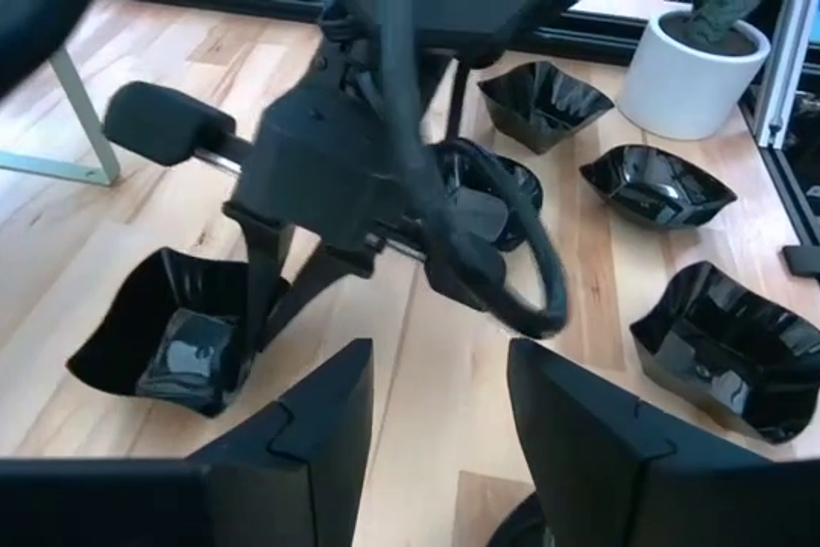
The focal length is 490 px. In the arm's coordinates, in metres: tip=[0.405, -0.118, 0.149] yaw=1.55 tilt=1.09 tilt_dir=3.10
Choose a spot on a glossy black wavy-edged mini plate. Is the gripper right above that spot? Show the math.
Glossy black wavy-edged mini plate: at (735, 354)
Spot straight below the gripper: below the picture
Gap right in the picture ≈ 0.199 m
Gap up in the picture ≈ 0.106 m
Picture right, in the arm's axes = (cos(yaw), sin(yaw)) = (cos(1.55), sin(1.55)) = (0.021, 1.000)
Picture up, in the arm's axes = (-sin(yaw), cos(yaw)) = (-1.000, 0.021)
Move = gap right × picture right + gap up × picture up = 0.199 × (0.021, 1.000) + 0.106 × (-1.000, 0.021) = (-0.102, 0.201) m
Goal = tip + move = (0.405, -0.118) + (-0.102, 0.201) = (0.303, 0.083) m
Length of the move = √((-0.102)² + 0.201²) = 0.225 m
Lined up (within 0.02 m)? 0.225 ≥ 0.02, so no
